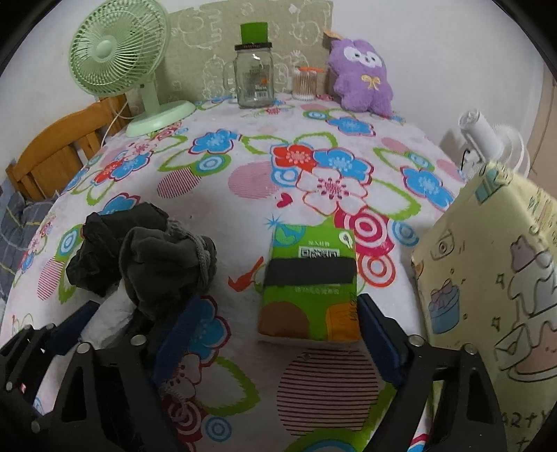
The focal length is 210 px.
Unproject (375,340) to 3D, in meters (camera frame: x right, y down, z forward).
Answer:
(0.043, 0.045, 0.079)

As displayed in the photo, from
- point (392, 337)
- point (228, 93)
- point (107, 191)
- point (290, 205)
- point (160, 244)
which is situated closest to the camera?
point (392, 337)

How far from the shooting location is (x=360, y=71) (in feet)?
1.015

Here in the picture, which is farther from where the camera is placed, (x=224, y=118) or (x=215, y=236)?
(x=224, y=118)

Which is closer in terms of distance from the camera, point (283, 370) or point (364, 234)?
point (283, 370)

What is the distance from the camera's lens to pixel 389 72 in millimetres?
383

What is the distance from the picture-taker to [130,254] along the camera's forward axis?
0.090 metres

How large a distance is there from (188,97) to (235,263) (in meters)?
0.526

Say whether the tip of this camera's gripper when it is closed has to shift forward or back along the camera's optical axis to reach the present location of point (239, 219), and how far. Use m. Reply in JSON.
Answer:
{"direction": "forward", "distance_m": 0.042}

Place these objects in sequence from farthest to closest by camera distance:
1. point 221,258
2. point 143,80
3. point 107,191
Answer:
point 143,80, point 107,191, point 221,258

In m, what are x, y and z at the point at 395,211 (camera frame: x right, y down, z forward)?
(0.109, -0.025, 0.174)

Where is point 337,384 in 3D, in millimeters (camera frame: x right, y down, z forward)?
(33, 80, 93)

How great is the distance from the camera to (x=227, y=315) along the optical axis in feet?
0.401

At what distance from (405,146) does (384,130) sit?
5.5 centimetres

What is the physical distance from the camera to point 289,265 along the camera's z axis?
116mm

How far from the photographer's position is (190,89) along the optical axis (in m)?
0.422

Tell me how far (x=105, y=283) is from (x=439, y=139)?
2.907 feet

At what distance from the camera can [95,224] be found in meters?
0.120

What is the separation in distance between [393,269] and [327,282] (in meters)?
0.065

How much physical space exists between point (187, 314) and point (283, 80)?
1.799 feet

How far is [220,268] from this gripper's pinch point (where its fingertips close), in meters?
0.045

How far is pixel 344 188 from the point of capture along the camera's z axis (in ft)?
0.637

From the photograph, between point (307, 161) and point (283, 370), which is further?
point (307, 161)

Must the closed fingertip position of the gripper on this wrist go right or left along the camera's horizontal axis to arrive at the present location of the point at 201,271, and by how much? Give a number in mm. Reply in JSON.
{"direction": "left", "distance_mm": 42}

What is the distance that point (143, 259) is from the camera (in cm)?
8.7

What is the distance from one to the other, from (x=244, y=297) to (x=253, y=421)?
7.6 cm

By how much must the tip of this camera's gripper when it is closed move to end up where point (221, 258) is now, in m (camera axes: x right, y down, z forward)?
(-0.040, -0.022, 0.019)
